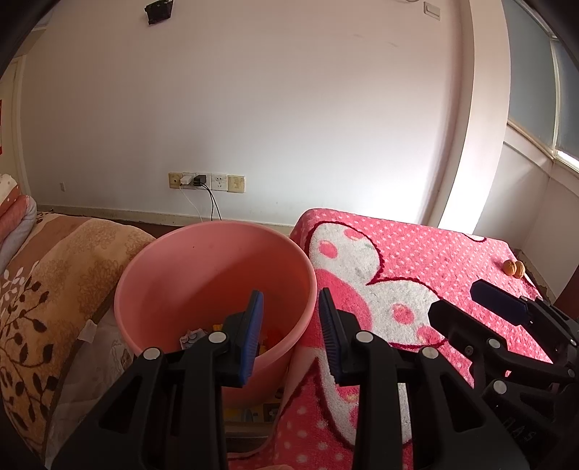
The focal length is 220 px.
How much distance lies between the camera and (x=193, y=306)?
324 millimetres

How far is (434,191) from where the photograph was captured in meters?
0.957

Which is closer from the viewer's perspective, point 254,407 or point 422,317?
point 422,317

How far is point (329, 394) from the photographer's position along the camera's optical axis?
0.475ft

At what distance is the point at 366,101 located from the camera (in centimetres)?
77.0

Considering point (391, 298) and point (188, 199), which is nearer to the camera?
point (391, 298)

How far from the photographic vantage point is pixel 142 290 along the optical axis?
9.01 inches

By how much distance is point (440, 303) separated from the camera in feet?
0.333

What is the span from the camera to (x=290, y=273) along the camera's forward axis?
0.886ft

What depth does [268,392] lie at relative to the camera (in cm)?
27.8

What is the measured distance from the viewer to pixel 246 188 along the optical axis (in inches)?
41.30

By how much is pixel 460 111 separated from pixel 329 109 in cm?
64.4

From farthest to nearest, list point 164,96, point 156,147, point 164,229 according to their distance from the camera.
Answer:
point 164,229
point 156,147
point 164,96

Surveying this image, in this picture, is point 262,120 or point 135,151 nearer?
point 262,120

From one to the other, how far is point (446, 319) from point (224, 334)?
0.374 feet

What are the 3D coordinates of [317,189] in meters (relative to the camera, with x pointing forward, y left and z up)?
(1.027, -0.126, 0.229)

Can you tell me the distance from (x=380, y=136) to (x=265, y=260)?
845 millimetres

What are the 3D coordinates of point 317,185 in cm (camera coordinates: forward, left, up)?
(101.4, -12.7, 24.9)

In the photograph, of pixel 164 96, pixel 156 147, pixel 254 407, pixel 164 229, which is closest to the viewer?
pixel 254 407

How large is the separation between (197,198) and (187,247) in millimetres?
901

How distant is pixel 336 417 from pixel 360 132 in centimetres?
97.8

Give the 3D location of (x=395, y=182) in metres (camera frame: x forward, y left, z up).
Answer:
(0.963, -0.506, 0.270)

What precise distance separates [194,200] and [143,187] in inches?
14.14
